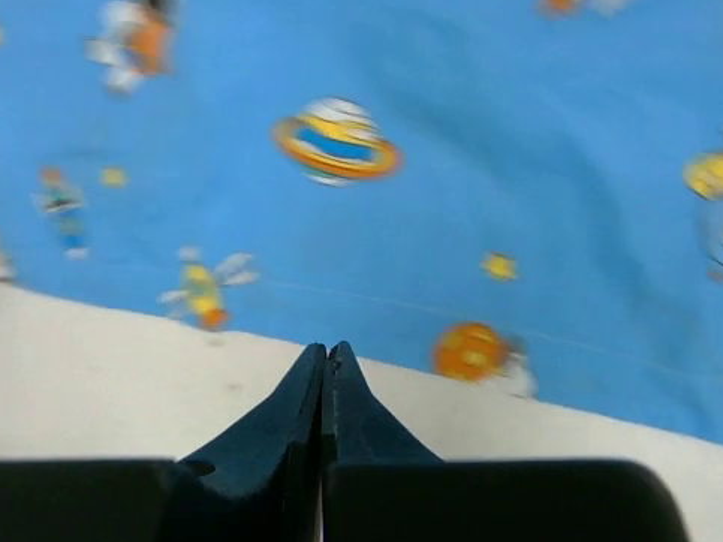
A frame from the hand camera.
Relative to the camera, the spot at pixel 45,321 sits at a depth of 37.7 centimeters.
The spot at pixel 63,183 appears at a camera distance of 33.2 centimeters.
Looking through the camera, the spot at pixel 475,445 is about 27.2 centimeters away.
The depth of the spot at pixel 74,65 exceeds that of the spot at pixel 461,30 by 8.1 centimeters.
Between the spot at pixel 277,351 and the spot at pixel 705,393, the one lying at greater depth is the spot at pixel 277,351.
